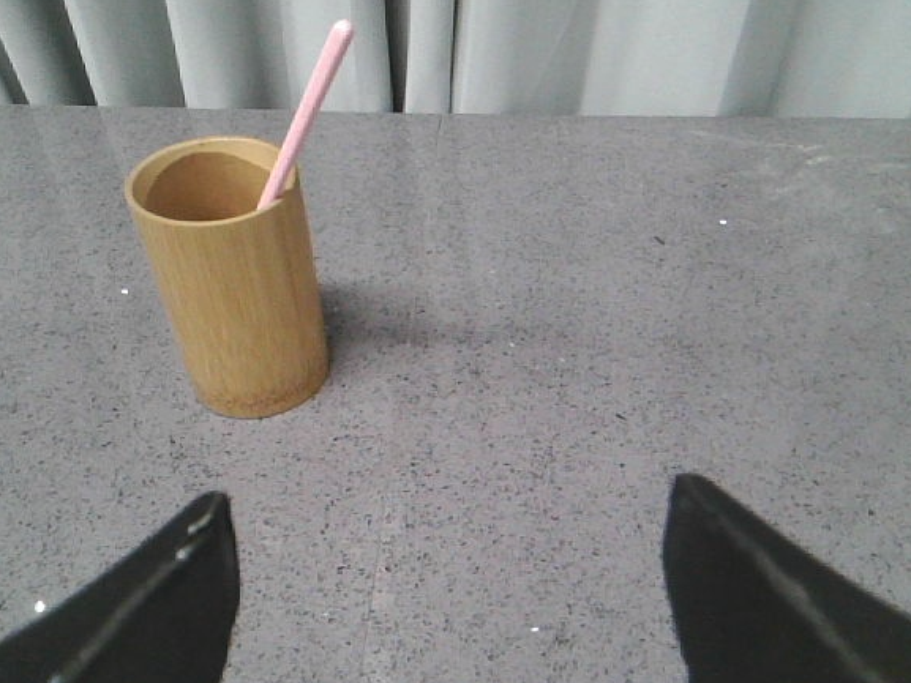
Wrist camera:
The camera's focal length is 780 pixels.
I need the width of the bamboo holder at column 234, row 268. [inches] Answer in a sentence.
The bamboo holder at column 234, row 268 has a width of 3.0 inches.
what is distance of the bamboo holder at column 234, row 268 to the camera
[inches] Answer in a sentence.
The bamboo holder at column 234, row 268 has a depth from the camera of 13.9 inches.
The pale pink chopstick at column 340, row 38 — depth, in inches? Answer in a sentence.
The pale pink chopstick at column 340, row 38 appears at a camera distance of 11.3 inches.
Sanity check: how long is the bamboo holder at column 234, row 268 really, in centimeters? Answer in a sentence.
The physical length of the bamboo holder at column 234, row 268 comes to roughly 14.7 centimeters.
